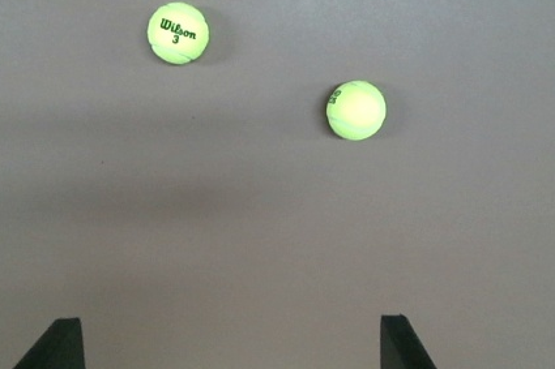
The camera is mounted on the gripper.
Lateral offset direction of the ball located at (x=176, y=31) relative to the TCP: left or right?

left

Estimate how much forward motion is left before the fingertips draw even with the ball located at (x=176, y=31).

40.4 centimeters

